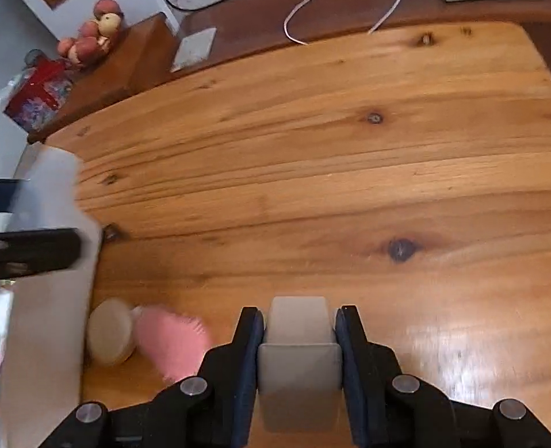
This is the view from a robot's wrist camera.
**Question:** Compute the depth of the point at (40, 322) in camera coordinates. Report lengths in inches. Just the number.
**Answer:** 9

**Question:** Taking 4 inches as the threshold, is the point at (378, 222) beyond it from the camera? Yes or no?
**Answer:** yes

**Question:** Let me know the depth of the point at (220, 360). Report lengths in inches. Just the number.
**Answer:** 4

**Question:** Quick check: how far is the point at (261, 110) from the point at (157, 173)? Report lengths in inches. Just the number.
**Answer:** 5

